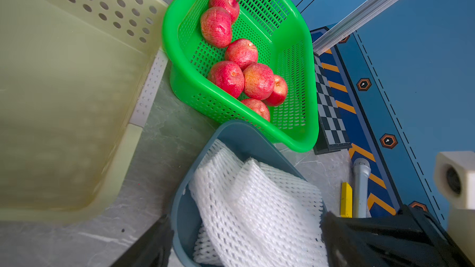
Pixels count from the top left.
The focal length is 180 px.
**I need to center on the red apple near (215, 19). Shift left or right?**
Left

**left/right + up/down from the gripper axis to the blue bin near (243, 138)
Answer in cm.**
0.8 centimeters left and 4.9 centimeters down

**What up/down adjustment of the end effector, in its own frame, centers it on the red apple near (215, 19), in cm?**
9.7 centimeters up

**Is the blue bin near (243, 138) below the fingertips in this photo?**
No

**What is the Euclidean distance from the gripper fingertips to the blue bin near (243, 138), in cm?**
16.7 centimeters

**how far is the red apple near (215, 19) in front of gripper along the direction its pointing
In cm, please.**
27.8 centimeters

